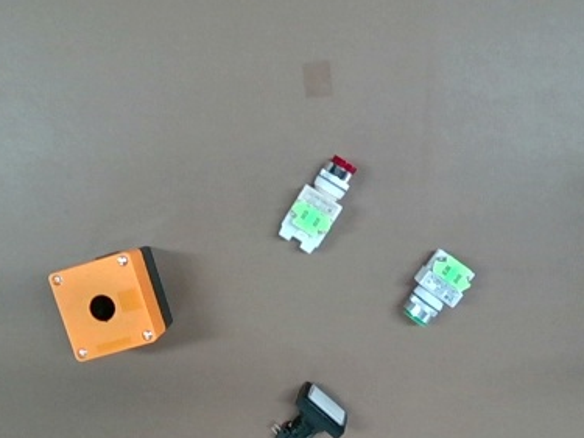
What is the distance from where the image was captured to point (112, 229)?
0.542m

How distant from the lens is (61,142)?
21.19 inches

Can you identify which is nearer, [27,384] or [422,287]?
[422,287]

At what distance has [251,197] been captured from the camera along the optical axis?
537mm

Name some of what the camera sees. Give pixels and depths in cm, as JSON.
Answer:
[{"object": "red button", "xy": [315, 211], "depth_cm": 50.9}, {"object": "orange box", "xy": [108, 306], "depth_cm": 50.0}]

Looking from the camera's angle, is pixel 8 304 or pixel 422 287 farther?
pixel 8 304

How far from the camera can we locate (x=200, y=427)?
0.551 meters

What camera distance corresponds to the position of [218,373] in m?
0.548

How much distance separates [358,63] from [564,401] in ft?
1.164

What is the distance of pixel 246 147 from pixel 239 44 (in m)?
0.087

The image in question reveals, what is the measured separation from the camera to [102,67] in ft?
1.749

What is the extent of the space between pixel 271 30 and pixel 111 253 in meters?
0.240

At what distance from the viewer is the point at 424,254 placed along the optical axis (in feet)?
1.756

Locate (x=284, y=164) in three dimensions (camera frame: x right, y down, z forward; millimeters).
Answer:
(-7, -46, 534)

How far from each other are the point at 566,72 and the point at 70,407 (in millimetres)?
535

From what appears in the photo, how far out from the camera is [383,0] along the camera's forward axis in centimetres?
52.3

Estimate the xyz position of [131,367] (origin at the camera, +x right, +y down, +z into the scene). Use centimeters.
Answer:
(-14.9, 13.8, 54.9)
